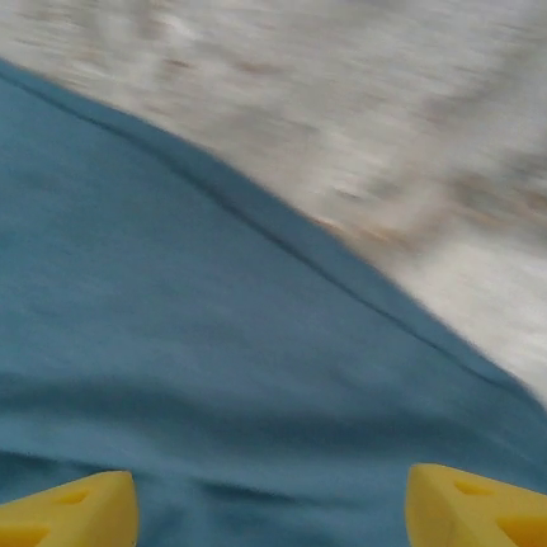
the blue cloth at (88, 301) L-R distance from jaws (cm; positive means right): -6.7
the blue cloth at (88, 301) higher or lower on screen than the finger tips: higher
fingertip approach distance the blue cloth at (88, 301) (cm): 9.9
